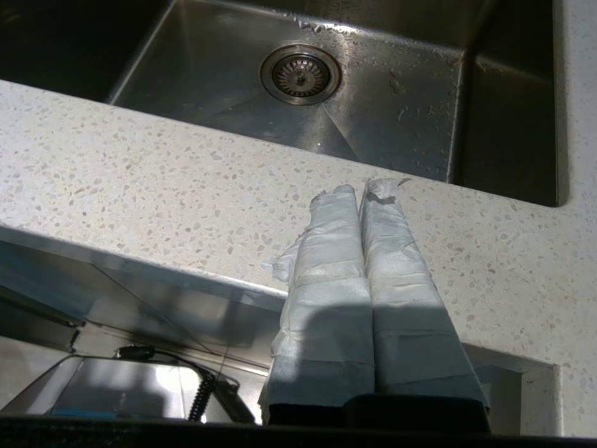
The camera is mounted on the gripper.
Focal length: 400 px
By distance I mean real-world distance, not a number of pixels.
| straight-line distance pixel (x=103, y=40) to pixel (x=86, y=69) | 1.9 inches |
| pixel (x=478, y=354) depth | 8.4 inches |
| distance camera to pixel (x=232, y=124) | 21.8 inches |
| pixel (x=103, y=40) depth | 21.4 inches |
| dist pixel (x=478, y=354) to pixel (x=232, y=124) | 17.4 inches |
